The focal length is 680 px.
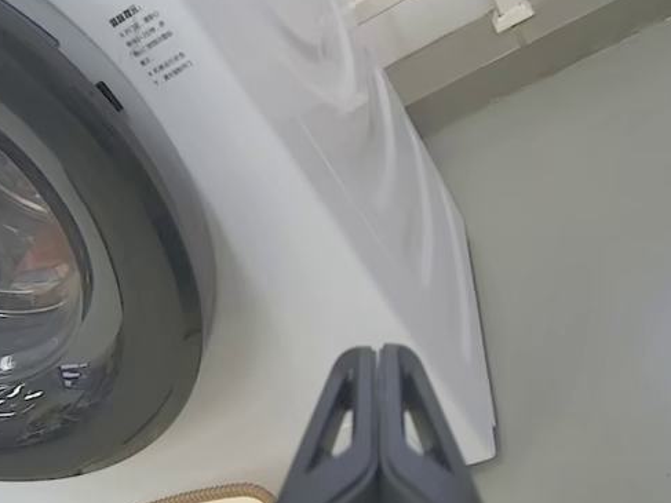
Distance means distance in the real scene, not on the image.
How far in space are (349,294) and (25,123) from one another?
22.5 cm

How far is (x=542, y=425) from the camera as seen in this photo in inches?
23.04

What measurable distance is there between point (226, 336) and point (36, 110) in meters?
0.209

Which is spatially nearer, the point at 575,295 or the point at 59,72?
the point at 59,72

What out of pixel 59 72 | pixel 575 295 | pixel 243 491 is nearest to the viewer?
pixel 59 72

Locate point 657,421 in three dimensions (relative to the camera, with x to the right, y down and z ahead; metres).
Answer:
(0.255, 0.134, 0.527)

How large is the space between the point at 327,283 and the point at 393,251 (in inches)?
2.77

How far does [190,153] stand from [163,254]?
6.3 centimetres

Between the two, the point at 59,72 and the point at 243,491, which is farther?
the point at 243,491

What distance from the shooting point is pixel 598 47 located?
1.048 meters

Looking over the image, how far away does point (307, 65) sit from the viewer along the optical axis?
48.6 centimetres

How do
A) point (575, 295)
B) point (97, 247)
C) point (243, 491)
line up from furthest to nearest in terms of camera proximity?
1. point (575, 295)
2. point (243, 491)
3. point (97, 247)

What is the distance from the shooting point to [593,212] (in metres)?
0.766

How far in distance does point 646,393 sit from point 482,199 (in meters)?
0.405

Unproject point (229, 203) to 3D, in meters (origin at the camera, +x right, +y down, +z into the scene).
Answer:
(-0.067, -0.031, 0.431)

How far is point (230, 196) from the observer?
42.8cm

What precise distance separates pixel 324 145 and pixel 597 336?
336mm

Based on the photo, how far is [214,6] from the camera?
0.390m

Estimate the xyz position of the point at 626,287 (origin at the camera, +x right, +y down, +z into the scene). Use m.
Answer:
(0.284, 0.034, 0.652)

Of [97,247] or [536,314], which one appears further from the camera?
[536,314]

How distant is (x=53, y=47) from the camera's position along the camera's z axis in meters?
0.352

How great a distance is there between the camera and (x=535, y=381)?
2.056 ft

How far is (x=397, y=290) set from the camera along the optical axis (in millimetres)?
486
